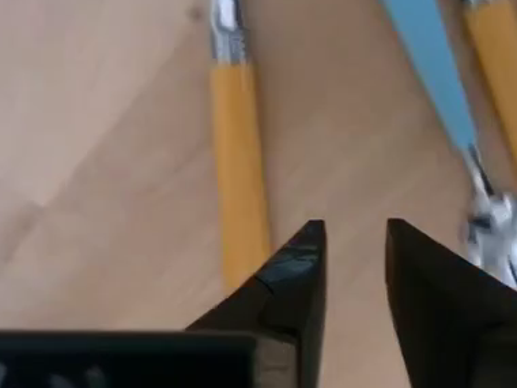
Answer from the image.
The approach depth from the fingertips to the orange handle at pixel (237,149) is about 4.1 centimeters.
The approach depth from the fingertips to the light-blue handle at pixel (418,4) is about 3.9 centimeters.
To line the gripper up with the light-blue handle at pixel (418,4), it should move 2.2 centimeters to the right and 5.6 centimeters up.
